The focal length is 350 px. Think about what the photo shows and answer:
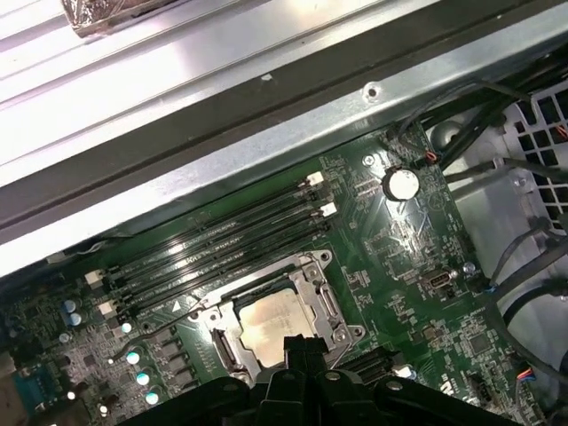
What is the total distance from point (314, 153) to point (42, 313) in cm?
20.8

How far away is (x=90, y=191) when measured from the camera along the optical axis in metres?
0.082

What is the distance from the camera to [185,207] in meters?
0.224

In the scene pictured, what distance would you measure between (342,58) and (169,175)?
1.95 inches

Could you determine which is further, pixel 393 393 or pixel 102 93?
pixel 102 93

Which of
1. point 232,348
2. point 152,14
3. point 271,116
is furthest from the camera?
point 152,14

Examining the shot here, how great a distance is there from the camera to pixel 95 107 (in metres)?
0.248

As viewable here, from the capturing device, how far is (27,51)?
244 millimetres

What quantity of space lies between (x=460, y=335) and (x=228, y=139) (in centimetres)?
23.4

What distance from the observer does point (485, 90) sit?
0.255 metres

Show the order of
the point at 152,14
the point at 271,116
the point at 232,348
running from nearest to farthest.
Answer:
the point at 271,116, the point at 232,348, the point at 152,14

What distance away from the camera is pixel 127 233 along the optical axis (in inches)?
8.97

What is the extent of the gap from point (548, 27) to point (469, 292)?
0.645 ft

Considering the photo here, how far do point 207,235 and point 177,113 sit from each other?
15.6 cm

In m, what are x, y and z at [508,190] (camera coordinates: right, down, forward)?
(0.167, -0.020, 0.258)

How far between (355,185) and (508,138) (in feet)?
0.409

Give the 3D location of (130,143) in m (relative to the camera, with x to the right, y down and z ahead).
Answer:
(-0.036, -0.017, 0.081)

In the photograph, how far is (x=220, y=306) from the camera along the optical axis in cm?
22.9

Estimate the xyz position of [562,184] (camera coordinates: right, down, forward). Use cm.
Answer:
(18.4, -2.2, 23.0)

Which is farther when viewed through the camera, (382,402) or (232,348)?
(232,348)

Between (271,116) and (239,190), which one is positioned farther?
(239,190)

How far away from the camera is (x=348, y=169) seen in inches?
9.34

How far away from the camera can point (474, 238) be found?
0.844 feet
